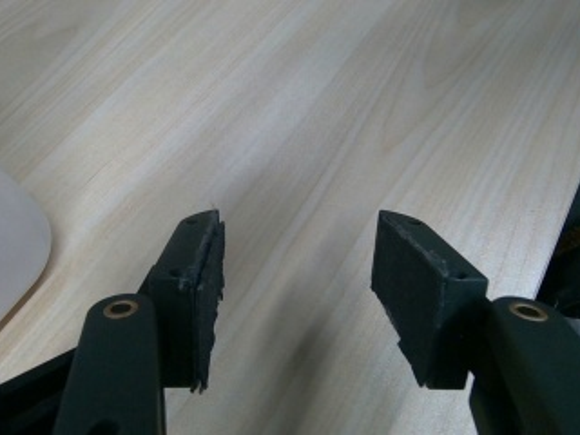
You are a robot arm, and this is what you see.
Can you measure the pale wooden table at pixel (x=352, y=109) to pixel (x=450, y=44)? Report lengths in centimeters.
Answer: About 6.1 cm apart.
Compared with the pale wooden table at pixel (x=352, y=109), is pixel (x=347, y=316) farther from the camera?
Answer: no
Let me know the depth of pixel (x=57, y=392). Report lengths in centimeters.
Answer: Roughly 6.2 cm.
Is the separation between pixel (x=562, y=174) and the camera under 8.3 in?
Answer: yes
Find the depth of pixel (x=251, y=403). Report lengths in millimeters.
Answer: About 125 mm.
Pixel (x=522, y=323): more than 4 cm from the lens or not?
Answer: yes
